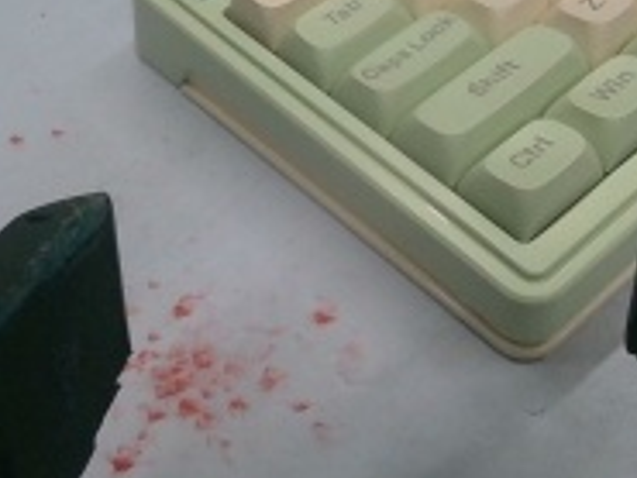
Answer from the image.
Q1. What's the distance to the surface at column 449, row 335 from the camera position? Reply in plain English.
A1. Approximately 15.2 centimeters.

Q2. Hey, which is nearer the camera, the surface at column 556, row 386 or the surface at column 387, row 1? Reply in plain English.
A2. Should be the surface at column 556, row 386.

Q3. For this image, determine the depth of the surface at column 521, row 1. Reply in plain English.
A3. Its depth is about 16.3 centimeters.

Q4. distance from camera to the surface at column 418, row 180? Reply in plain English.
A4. Around 14.7 centimeters.

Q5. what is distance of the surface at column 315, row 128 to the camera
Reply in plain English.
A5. It's 16.1 centimeters away.

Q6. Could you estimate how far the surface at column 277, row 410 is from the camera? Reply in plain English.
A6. Its depth is about 14.8 centimeters.

